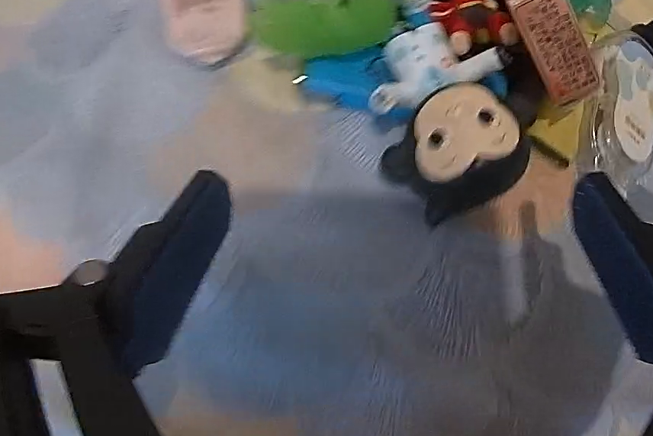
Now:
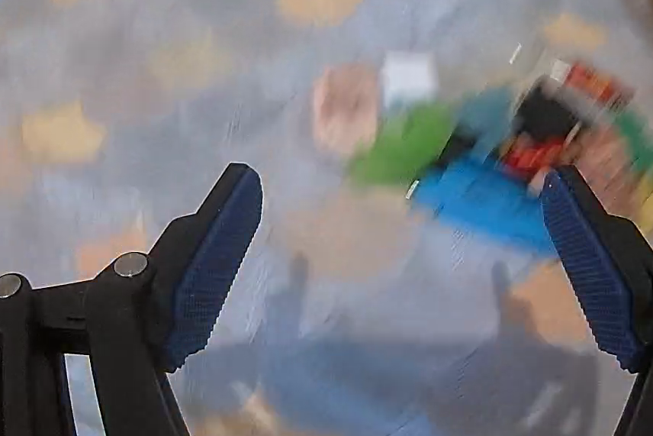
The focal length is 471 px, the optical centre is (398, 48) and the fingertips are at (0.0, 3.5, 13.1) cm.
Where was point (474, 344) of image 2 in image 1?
[422, 263]
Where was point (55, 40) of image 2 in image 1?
out of view
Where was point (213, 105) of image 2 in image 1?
[55, 31]
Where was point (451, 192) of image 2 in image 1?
[350, 74]
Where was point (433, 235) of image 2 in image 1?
[339, 134]
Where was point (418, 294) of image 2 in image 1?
[337, 210]
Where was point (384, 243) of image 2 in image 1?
[282, 156]
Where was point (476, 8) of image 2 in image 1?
out of view
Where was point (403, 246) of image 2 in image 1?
[305, 154]
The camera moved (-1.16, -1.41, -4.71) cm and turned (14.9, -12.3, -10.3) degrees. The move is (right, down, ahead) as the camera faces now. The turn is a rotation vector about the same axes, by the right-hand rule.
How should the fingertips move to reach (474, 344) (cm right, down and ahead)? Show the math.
Same point in image 1: (422, 263)
Lens distortion: too large to triangulate
Depth by eye ≈ 16.3 cm
Right of the camera ≈ 3.1 cm
Down from the camera ≈ 12.1 cm
From the fingertips = (right, down, depth) - fingertips = (3.1, 12.1, 16.3) - (0.0, 3.5, 13.1) = (3.1, 8.6, 3.2) cm
Between the fingers? no
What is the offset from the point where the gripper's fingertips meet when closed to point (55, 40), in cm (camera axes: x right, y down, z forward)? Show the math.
Same point in image 1: out of view, so can't triangulate
Depth by eye ≈ 24.9 cm
Right of the camera ≈ -22.5 cm
Down from the camera ≈ -0.5 cm
From the fingertips = (right, down, depth) - fingertips = (-22.5, -0.5, 24.9) - (0.0, 3.5, 13.1) = (-22.5, -4.0, 11.8) cm
Between the fingers? no
